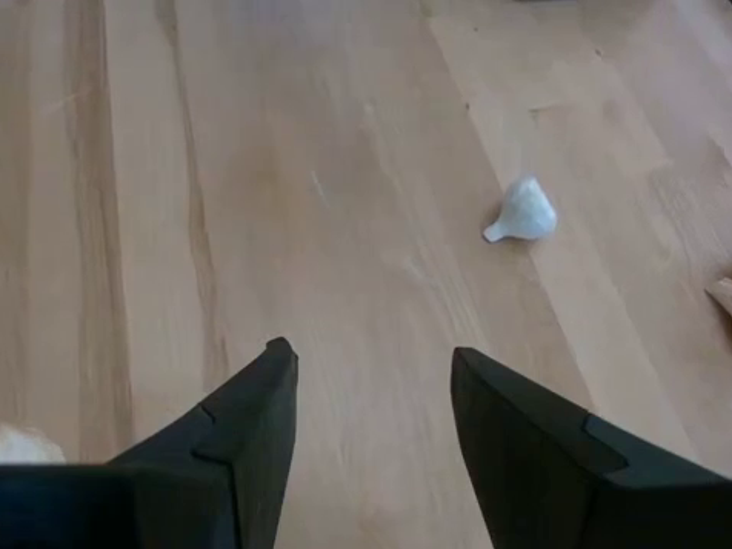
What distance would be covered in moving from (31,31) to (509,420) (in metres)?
0.382

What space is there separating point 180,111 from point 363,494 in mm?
248

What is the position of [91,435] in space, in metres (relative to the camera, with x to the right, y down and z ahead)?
(-0.126, 0.074, 0.220)

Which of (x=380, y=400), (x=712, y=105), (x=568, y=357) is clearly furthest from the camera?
(x=712, y=105)

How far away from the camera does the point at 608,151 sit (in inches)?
14.29

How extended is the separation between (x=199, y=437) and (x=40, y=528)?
0.029m

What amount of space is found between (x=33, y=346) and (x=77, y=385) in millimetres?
31

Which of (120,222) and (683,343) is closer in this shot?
(120,222)

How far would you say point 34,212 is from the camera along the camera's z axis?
26.0cm

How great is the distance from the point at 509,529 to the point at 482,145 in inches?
11.66

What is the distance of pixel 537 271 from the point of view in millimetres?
307

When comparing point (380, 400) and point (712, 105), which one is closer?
point (380, 400)

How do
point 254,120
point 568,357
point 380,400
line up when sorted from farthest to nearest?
point 254,120 > point 568,357 > point 380,400

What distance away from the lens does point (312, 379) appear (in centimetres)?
25.2

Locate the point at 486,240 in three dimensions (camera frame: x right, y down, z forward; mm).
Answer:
(73, -21, 310)

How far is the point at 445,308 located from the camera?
284mm

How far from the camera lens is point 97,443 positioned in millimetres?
219

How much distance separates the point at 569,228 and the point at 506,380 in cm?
26.3

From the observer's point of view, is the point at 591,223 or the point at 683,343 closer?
the point at 683,343

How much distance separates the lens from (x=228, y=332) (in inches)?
9.98

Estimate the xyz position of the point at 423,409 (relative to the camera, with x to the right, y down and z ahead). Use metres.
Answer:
(0.029, 0.069, 0.256)

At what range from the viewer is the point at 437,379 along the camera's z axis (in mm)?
265

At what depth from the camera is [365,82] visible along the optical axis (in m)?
0.347
